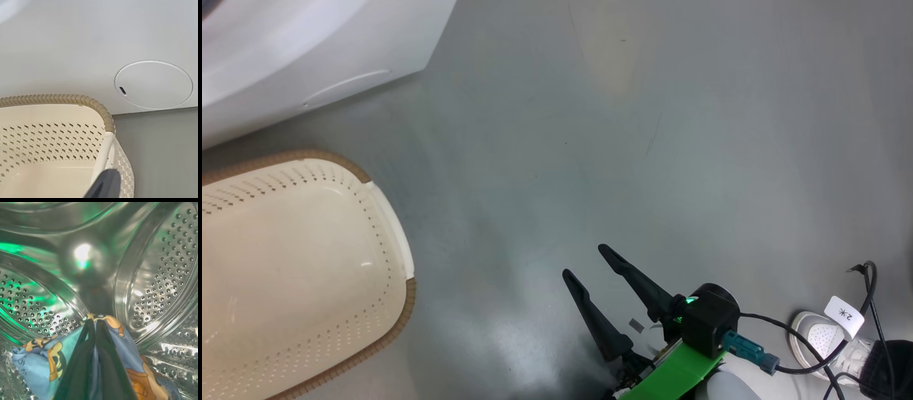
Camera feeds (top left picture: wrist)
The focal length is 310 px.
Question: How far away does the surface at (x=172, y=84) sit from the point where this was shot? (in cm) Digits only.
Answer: 41.3

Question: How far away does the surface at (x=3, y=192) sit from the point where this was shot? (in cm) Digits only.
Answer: 53.4

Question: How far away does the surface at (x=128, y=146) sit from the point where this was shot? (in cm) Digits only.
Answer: 47.7

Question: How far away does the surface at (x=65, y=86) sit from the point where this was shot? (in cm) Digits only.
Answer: 46.0

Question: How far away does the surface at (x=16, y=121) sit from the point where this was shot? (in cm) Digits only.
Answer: 46.4

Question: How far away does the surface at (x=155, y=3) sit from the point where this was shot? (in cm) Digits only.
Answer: 30.9

